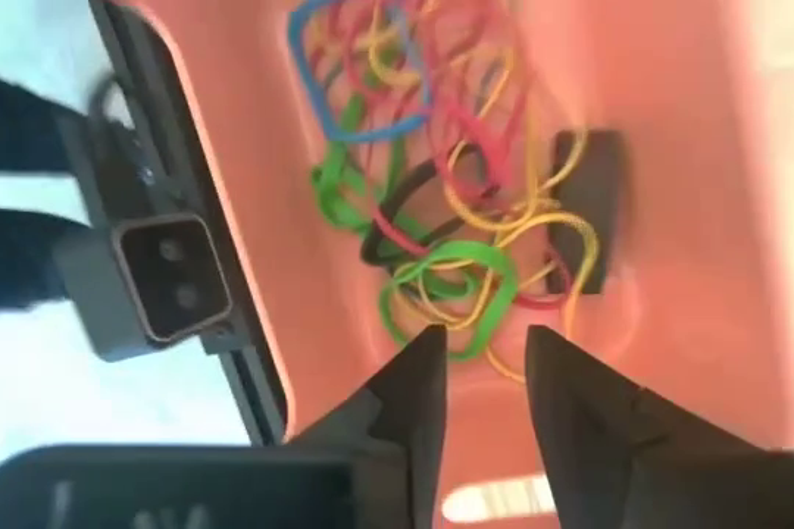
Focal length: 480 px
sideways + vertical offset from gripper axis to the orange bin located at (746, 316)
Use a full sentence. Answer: In gripper coordinates, pointing the fingers straight at the orange bin located at (746, 316) calls for a shift of 10.7 cm to the right and 2.6 cm down.
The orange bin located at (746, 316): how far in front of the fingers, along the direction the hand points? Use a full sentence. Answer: Along the tool axis, the orange bin located at (746, 316) sits beyond the tool tip by 6.8 cm.
